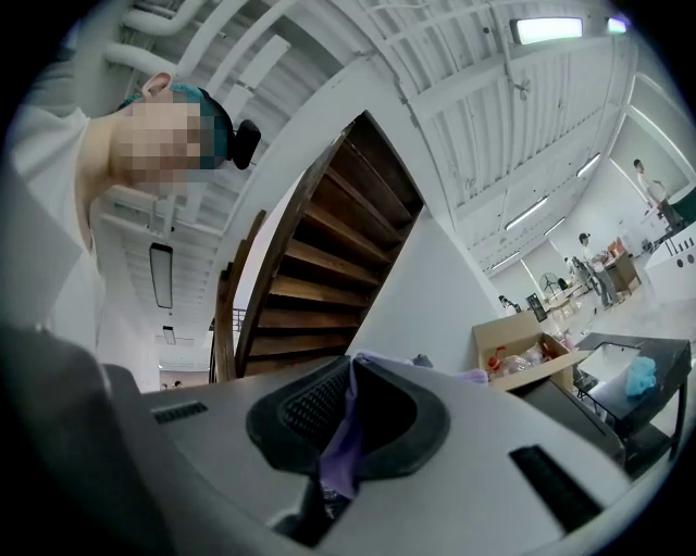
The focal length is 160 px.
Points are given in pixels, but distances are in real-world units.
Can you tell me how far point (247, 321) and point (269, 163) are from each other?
1054 millimetres

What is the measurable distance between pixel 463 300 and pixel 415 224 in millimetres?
975

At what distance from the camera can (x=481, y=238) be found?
2967 mm

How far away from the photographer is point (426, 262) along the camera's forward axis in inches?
64.37

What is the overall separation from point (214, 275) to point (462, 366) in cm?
282.0

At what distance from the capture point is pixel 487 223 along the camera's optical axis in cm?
253.0

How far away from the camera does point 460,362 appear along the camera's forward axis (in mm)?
1255

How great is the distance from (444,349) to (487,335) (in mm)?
417

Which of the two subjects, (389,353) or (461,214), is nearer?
(389,353)

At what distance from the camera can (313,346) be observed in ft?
5.019

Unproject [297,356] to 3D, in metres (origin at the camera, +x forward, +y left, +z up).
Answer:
(1.570, 0.579, -0.836)

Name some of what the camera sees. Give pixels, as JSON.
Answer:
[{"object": "thin lilac-purple cloth garment", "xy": [346, 441]}]

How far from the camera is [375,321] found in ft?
5.939

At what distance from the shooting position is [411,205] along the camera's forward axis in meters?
1.737

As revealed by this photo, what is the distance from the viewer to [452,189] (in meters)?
1.683

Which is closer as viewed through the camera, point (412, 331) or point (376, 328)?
point (412, 331)

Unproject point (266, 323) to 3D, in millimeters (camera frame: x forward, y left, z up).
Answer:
(1072, 613, -331)
